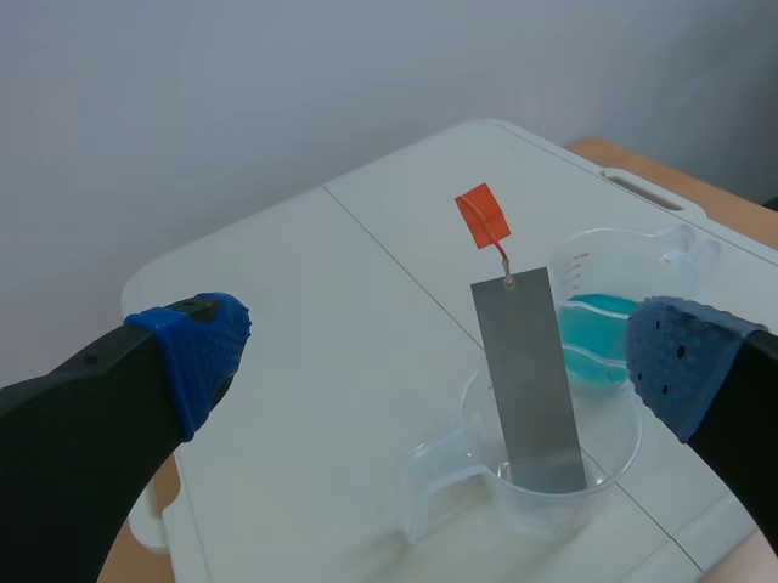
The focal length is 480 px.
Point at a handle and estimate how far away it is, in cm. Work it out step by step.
Position in the image: (665, 199)
Edge pixels: (601, 169), (705, 217)
Size in pixels = sqrt((705 - 601)**2 + (217 - 169)**2) = 115 px
Actual size ~ 12.9 cm
Distance from the camera = focal length * actual size / size in pixels = 480 * 12.9 / 115 = 53.8 cm
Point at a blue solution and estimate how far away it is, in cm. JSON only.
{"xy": [590, 330], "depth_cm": 34.3}
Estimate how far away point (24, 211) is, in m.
0.59
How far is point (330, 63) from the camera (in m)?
0.68
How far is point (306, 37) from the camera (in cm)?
64.4
